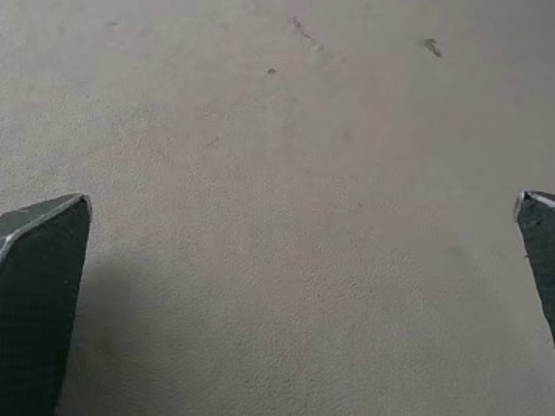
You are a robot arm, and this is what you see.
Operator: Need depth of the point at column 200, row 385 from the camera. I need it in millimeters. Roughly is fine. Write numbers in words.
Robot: Ninety-seven millimetres
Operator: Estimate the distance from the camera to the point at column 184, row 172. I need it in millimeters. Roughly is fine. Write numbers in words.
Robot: One hundred twenty-six millimetres
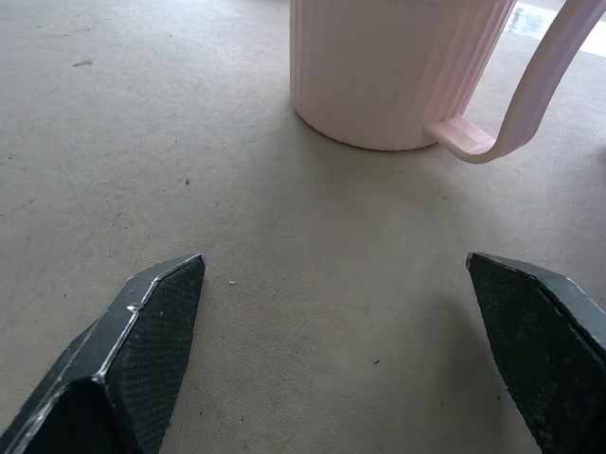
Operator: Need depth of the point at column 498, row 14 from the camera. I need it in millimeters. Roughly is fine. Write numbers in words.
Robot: One hundred twelve millimetres
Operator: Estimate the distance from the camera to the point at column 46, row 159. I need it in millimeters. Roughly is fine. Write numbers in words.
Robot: One hundred thirty-nine millimetres
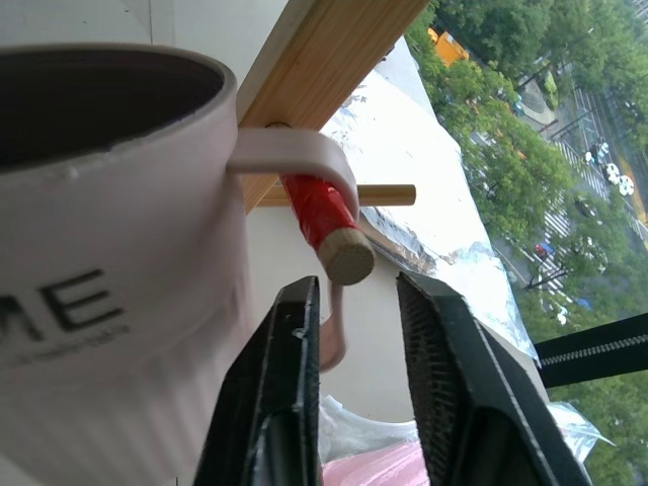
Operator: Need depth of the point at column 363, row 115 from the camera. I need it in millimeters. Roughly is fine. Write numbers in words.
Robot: Four hundred eleven millimetres
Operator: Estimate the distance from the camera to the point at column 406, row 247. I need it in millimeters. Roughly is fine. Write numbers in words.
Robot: Three hundred forty-six millimetres
